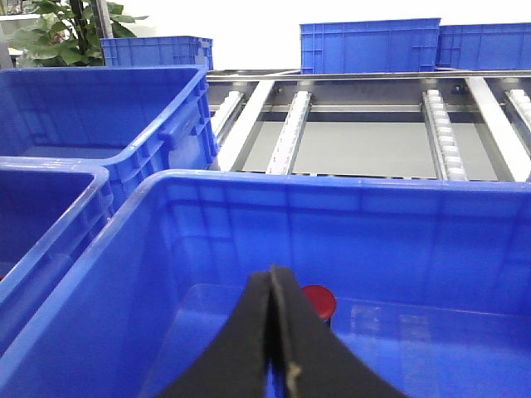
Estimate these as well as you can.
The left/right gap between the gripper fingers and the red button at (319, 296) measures 48 mm right.
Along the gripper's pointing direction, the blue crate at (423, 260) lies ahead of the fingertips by 262 mm.
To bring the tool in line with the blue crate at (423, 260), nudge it right.
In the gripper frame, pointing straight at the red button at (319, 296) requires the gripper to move down.
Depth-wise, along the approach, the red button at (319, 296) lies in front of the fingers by 223 mm.
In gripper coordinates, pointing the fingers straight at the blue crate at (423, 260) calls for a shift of 155 mm right and 139 mm down.
